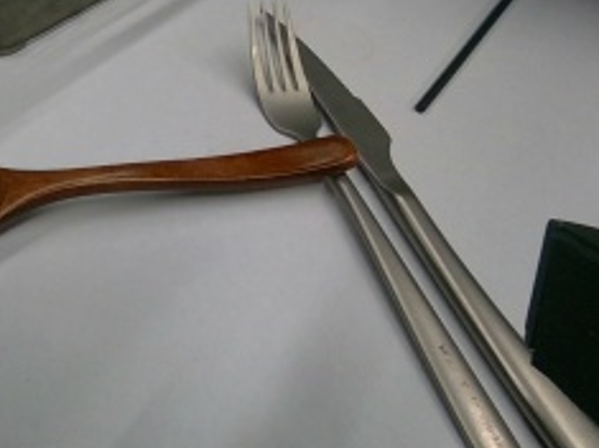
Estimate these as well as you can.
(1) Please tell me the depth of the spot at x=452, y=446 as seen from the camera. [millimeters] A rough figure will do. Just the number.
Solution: 155
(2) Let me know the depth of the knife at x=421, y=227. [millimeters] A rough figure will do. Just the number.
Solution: 197
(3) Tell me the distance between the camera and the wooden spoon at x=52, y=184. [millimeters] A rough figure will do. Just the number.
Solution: 160
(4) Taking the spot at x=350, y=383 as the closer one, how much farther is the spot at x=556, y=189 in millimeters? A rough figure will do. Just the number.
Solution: 81
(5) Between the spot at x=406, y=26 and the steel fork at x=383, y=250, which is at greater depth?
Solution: spot at x=406, y=26
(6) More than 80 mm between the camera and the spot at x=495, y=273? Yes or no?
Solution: yes
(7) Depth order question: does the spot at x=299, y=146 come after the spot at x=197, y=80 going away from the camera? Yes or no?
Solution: no
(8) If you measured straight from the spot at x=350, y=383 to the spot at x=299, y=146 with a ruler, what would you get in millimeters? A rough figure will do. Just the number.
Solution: 83
